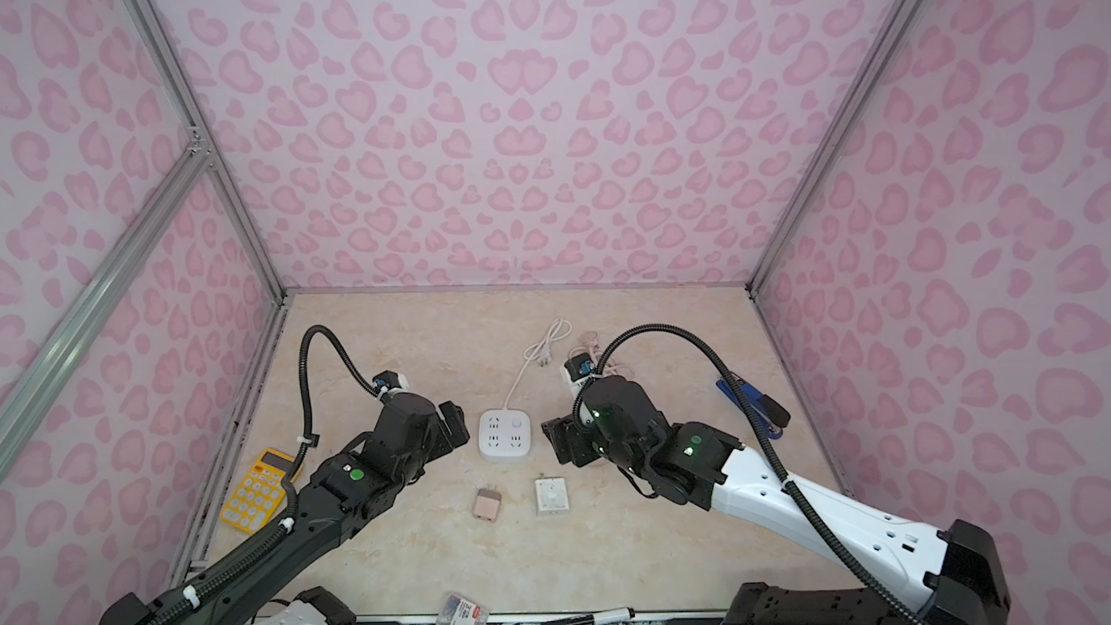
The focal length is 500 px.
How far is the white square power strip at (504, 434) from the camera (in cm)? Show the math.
Edges: (504, 407), (504, 461)
Actual size: about 10.3 cm
Apparent size = 461 - 407 = 54 px
Depth = focal length * actual size / apparent size = 500 * 10.3 / 54 = 95.4 cm
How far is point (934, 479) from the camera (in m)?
0.79
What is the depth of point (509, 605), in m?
0.79
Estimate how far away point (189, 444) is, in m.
0.94
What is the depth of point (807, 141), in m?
0.98
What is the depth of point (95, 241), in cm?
72.7
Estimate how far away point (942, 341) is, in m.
0.77
